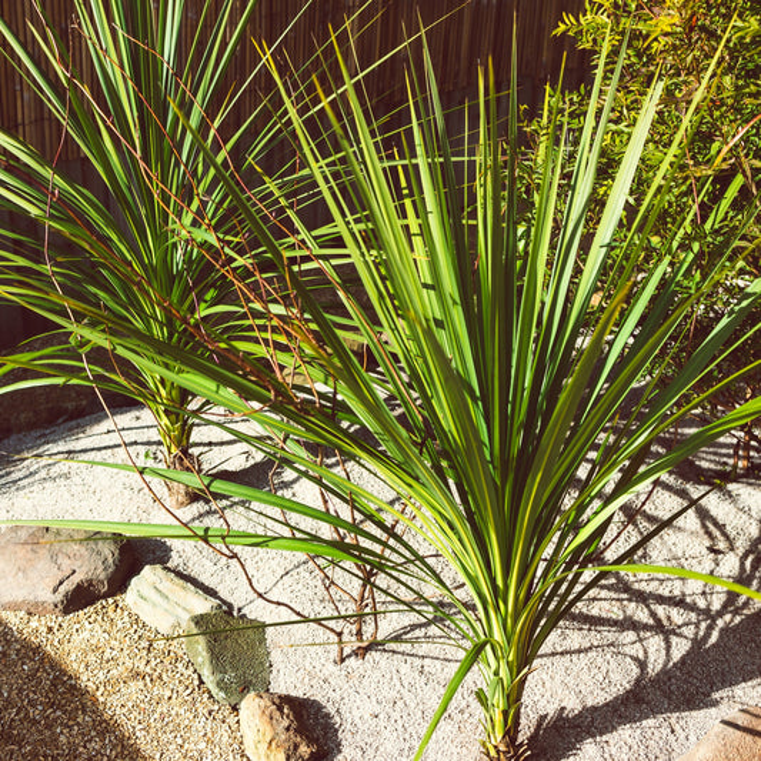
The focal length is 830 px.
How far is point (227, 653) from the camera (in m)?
1.89
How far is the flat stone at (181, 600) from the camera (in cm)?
204.3
